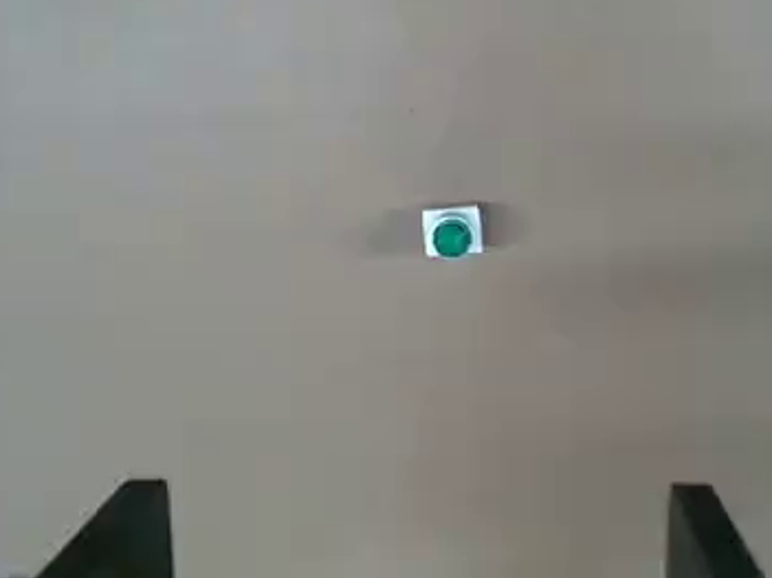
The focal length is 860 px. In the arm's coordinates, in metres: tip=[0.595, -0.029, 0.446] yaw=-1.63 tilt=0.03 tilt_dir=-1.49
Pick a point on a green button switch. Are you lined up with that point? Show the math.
Green button switch: pixel (451, 231)
Where the gripper would land: (451, 226)
Gap right in the picture ≈ 0.000 m
Gap up in the picture ≈ -0.004 m
Picture right, in the arm's axes = (cos(yaw), sin(yaw)) = (cos(-1.63), sin(-1.63)) = (-0.059, -0.998)
Picture up, in the arm's axes = (-sin(yaw), cos(yaw)) = (0.998, -0.059)
Move = gap right × picture right + gap up × picture up = 0.000 × (-0.059, -0.998) + (-0.004) × (0.998, -0.059) = (-0.004, 0.000) m
Goal = tip + move = (0.595, -0.029) + (-0.004, 0.000) = (0.591, -0.029) m
Distance to move = √((-0.004)² + 0.000²) = 0.004 m
Lined up (within 0.02 m)? 0.004 < 0.02, so yes
